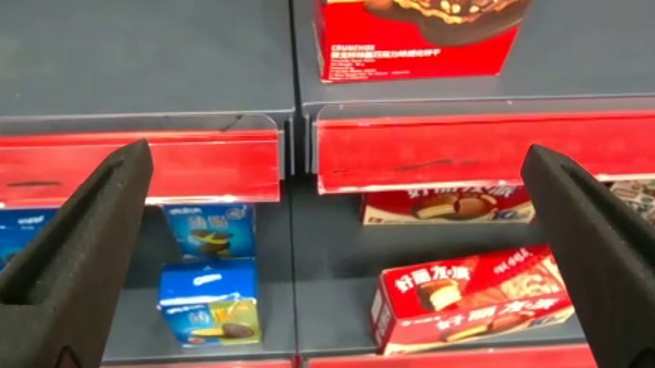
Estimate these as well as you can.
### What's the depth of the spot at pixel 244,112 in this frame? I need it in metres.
approx. 0.238 m

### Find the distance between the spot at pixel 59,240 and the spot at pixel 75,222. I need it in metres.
approx. 0.005 m

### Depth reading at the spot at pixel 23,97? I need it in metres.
approx. 0.240 m

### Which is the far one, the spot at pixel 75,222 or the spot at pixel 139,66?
the spot at pixel 139,66

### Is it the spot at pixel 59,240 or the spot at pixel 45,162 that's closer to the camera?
the spot at pixel 59,240

